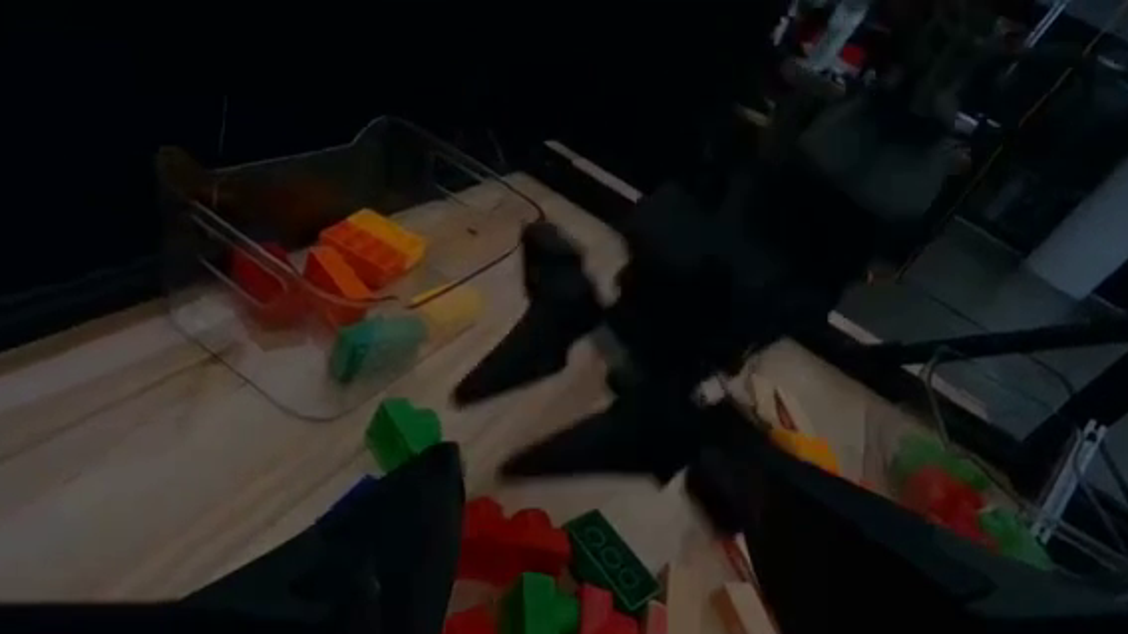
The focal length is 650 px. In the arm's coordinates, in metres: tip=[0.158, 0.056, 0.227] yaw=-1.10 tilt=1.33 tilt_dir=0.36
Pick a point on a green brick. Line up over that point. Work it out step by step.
Green brick: at (609, 567)
Going straight down, the gripper lands: below the picture
Gap right in the picture ≈ 0.127 m
Gap up in the picture ≈ 0.173 m
Picture right, in the arm's axes = (cos(yaw), sin(yaw)) = (cos(-1.10), sin(-1.10)) = (0.454, -0.891)
Picture up, in the arm's axes = (-sin(yaw), cos(yaw)) = (0.891, 0.454)
Move = gap right * picture right + gap up * picture up = 0.127 * (0.454, -0.891) + 0.173 * (0.891, 0.454) = (0.212, -0.035) m
Target = tip + move = (0.158, 0.056) + (0.212, -0.035) = (0.370, 0.021) m
Length of the move = sqrt(0.212^2 + (-0.035)^2) = 0.215 m
Lined up already (within 0.02 m)? 0.215 >= 0.02, so no
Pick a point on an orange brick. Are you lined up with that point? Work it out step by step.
Orange brick: at (327, 269)
Going straight down, the gripper lands: below the picture
Gap right in the picture ≈ -0.105 m
Gap up in the picture ≈ 0.365 m
Picture right, in the arm's axes = (cos(yaw), sin(yaw)) = (cos(-1.10), sin(-1.10)) = (0.454, -0.891)
Picture up, in the arm's axes = (-sin(yaw), cos(yaw)) = (0.891, 0.454)
Move = gap right * picture right + gap up * picture up = -0.105 * (0.454, -0.891) + 0.365 * (0.891, 0.454) = (0.278, 0.259) m
Target = tip + move = (0.158, 0.056) + (0.278, 0.259) = (0.436, 0.315) m
Length of the move = sqrt(0.278^2 + 0.259^2) = 0.380 m
Lined up (within 0.02 m)? 0.380 >= 0.02, so no
